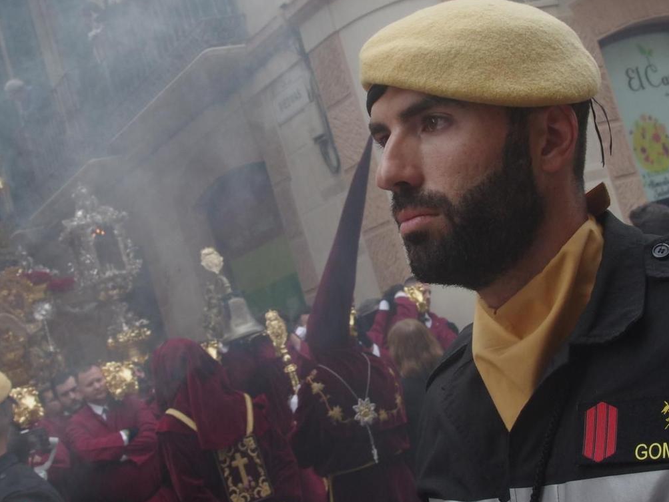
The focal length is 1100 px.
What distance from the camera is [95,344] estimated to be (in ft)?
31.6

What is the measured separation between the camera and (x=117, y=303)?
32.2ft

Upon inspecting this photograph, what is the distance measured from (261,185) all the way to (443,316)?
3.25 metres

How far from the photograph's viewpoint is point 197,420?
4.74 meters

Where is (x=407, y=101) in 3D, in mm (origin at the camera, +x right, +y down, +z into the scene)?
(97, -200, 1463)

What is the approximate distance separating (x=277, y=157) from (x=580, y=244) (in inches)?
353

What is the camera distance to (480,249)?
1425 millimetres

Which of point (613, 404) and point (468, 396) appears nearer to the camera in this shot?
point (613, 404)

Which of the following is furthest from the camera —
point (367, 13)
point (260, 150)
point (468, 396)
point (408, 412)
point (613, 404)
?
point (260, 150)

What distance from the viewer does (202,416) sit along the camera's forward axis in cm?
474

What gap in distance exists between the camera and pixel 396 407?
4925 mm

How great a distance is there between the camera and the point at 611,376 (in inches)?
51.4

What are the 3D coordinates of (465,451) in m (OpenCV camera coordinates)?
(0.18, 0.27, 1.49)

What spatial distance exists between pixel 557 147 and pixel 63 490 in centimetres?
511

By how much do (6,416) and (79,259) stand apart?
6412mm

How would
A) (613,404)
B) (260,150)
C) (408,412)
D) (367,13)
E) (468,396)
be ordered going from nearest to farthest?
(613,404)
(468,396)
(408,412)
(367,13)
(260,150)

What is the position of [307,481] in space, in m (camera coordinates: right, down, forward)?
(-0.17, 1.44, 6.83)

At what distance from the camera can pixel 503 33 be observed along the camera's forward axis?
141cm

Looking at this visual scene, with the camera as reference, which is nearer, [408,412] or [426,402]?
[426,402]

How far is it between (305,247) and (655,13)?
12.7 feet

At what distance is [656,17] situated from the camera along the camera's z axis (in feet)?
33.0

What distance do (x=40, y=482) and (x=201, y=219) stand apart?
8.43 metres

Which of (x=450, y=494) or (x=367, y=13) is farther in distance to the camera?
(x=367, y=13)
